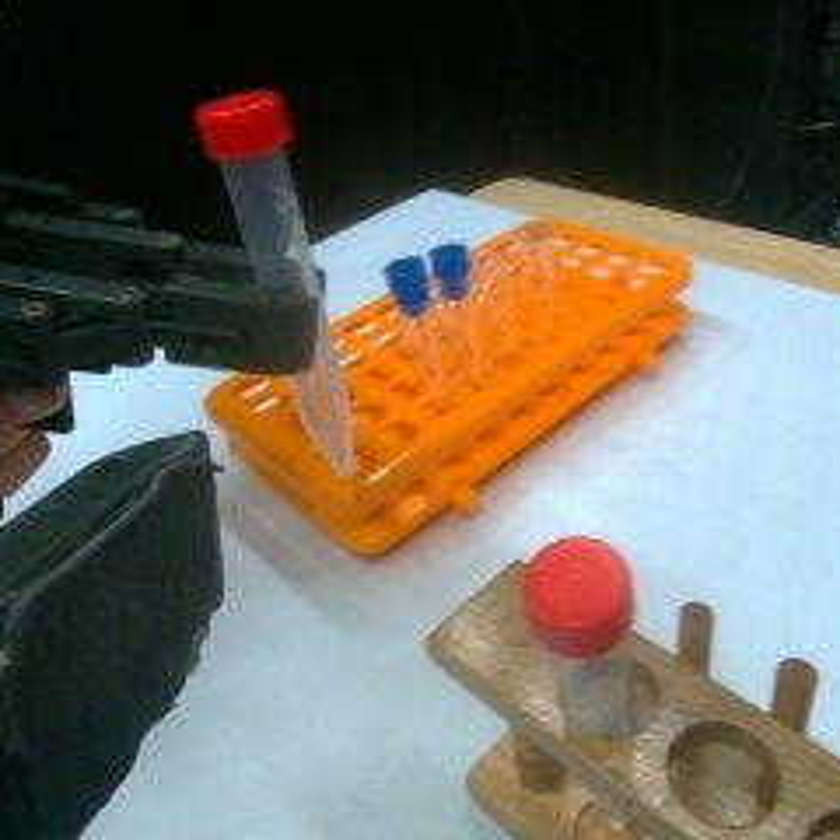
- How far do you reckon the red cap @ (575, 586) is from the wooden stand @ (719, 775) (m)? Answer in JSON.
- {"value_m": 0.059}
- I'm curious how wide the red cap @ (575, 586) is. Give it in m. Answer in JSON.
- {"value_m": 0.020}
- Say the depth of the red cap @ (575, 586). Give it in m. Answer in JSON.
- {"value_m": 0.140}
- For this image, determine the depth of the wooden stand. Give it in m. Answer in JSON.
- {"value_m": 0.161}
